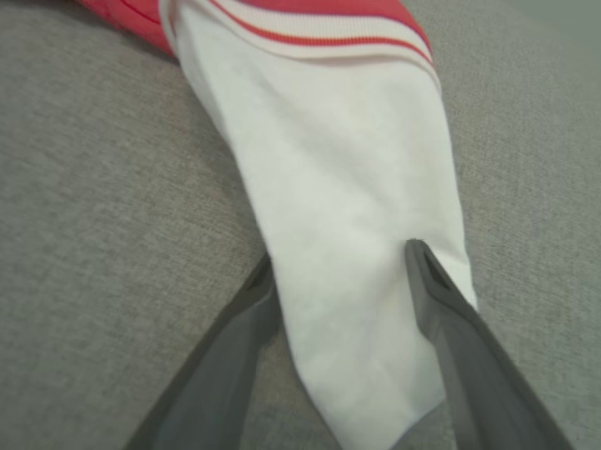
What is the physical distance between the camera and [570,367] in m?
0.096

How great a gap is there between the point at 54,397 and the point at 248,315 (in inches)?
1.98

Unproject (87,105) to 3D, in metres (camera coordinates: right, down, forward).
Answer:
(-0.069, -0.039, 0.105)

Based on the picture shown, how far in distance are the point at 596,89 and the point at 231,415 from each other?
0.987 ft

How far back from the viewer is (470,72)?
158 mm

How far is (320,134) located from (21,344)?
94 millimetres

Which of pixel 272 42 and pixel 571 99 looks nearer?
pixel 272 42

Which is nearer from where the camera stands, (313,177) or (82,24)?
(313,177)

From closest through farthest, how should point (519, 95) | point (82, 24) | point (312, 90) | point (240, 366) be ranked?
point (240, 366) → point (312, 90) → point (82, 24) → point (519, 95)

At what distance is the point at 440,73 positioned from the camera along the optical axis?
151 millimetres

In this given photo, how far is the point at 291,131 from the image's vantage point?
0.089m

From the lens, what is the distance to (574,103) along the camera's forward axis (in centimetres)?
17.5

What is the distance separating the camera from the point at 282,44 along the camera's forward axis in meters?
0.091

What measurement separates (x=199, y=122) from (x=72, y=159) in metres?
0.039

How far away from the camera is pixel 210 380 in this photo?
0.210ft

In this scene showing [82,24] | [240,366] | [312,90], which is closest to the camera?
[240,366]

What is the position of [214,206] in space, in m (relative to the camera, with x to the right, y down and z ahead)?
(-0.026, -0.006, 0.099)

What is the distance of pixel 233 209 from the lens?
99mm

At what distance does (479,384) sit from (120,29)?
0.160 metres

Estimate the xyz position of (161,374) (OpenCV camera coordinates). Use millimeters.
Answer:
(-35, 38, 81)

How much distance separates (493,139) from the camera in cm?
13.7

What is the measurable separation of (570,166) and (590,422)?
11.9cm

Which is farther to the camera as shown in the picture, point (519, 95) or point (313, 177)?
point (519, 95)
